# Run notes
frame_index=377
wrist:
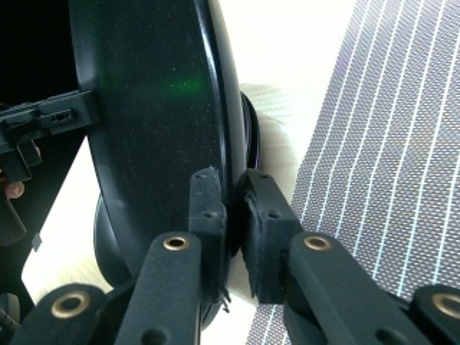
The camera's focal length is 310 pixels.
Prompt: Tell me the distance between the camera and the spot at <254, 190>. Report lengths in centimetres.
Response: 9.0

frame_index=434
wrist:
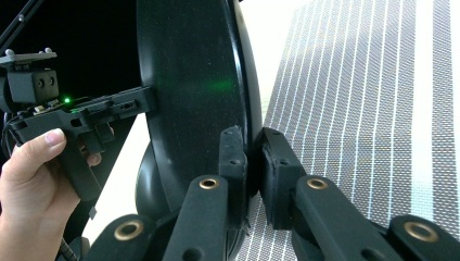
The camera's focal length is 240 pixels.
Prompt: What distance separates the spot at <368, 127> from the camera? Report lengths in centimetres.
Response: 20.0

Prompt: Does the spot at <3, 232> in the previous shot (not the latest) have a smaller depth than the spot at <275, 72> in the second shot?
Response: Yes.

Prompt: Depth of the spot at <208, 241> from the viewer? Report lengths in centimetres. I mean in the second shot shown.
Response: 5.1

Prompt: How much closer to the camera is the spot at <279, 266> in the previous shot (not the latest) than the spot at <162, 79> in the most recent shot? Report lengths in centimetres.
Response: 15.5

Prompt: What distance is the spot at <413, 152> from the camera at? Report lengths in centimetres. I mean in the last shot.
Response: 16.9

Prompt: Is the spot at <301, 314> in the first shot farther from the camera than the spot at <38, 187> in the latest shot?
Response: No.

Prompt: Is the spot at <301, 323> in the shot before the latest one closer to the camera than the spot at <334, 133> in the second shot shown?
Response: Yes.

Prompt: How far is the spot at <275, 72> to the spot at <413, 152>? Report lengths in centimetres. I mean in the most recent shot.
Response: 19.5

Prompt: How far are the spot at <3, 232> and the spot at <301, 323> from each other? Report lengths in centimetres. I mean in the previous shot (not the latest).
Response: 26.4

